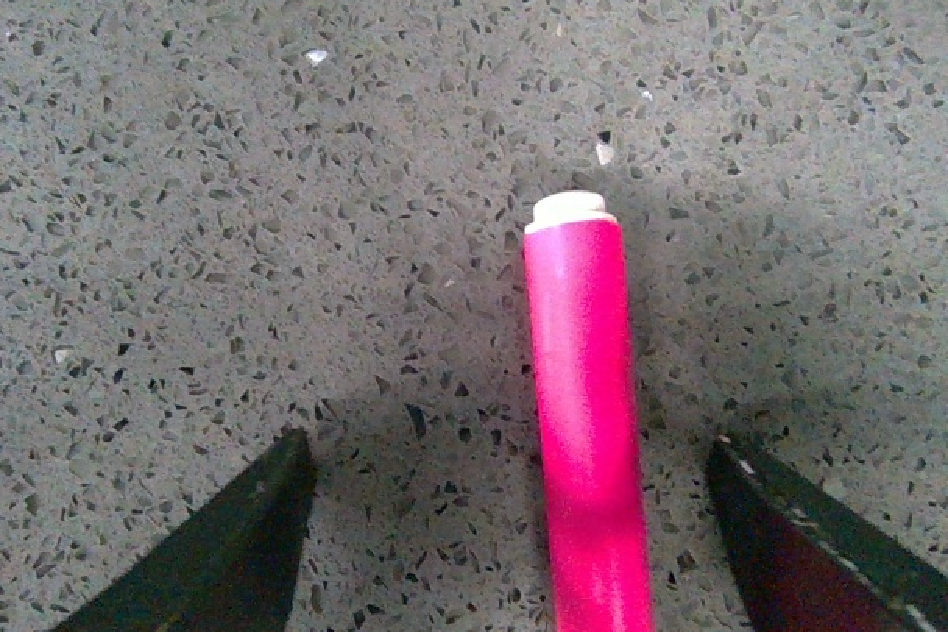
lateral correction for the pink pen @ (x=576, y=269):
right
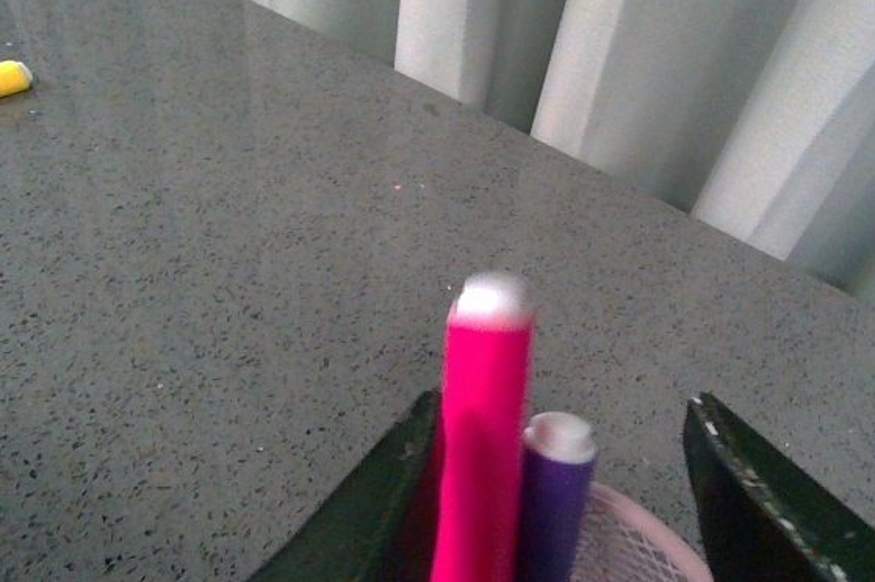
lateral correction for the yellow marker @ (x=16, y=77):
left
